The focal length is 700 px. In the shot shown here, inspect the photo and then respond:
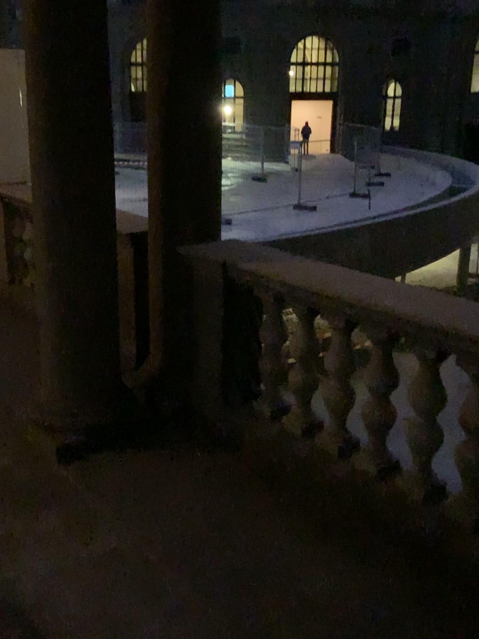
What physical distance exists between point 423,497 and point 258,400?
984 mm

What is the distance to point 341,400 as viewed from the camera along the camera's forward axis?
10.2 feet

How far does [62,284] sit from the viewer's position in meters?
3.40

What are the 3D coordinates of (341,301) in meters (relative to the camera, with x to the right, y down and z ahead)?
(0.42, -0.08, 2.93)

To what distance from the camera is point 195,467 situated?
3478 mm

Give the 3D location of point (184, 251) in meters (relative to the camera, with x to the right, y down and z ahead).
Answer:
(-0.29, -0.36, 3.76)

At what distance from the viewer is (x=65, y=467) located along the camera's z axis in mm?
3451

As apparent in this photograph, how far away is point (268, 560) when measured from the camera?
111 inches

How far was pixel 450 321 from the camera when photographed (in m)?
2.52

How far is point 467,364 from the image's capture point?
2557mm

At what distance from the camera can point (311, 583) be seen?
2704mm

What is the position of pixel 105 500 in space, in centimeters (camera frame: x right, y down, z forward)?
(-60, 81, 319)

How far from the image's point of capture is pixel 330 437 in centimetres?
319

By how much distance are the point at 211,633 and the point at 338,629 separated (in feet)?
1.41

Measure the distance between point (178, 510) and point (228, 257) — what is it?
1.20 meters
